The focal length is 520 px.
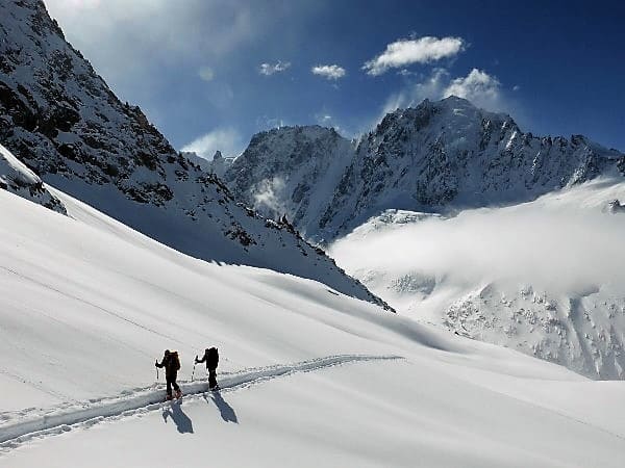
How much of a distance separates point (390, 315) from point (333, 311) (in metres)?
14.0

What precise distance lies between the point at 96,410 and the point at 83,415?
331 mm

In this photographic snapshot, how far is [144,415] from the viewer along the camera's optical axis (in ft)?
35.7

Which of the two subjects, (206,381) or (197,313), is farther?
(197,313)

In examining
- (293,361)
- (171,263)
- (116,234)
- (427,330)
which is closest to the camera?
(293,361)

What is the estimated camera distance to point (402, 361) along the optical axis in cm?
3003

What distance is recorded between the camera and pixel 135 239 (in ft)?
157

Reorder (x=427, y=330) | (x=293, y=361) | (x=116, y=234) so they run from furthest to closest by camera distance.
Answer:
1. (x=427, y=330)
2. (x=116, y=234)
3. (x=293, y=361)

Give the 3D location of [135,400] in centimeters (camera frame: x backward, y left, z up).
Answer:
(-1142, 391, -370)

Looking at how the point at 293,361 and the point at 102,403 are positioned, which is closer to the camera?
the point at 102,403

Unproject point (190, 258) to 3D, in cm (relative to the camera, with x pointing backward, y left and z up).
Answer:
(-4866, 1155, -231)

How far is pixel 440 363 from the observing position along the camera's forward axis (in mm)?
39719

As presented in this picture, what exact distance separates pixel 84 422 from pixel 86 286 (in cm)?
1014

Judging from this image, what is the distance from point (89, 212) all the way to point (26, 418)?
159 ft

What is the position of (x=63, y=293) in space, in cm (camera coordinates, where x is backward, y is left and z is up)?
(-1634, 791, -190)

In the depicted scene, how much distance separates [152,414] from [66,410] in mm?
1895

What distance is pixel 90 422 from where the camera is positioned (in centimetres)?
980

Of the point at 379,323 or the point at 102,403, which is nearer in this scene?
the point at 102,403

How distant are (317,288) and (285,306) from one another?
21.1 meters

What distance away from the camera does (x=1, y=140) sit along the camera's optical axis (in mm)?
79438

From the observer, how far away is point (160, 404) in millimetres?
11719

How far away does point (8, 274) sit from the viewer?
620 inches

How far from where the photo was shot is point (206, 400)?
12945 mm
